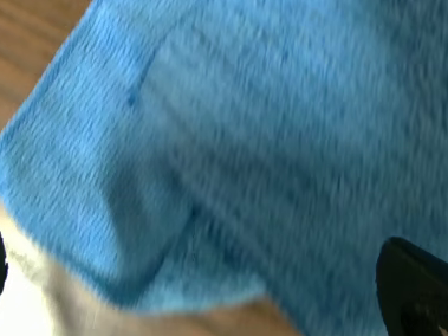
how far do the fingers have to go forward to get to the cloth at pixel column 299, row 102
Tell me briefly.
=> 5.2 centimeters in the pointing direction.
the move, not forward, that aims the claw at the cloth? Reply in plain English.
=> Needs 3.8 centimeters to the right and 2.3 centimeters up to point at the cloth.
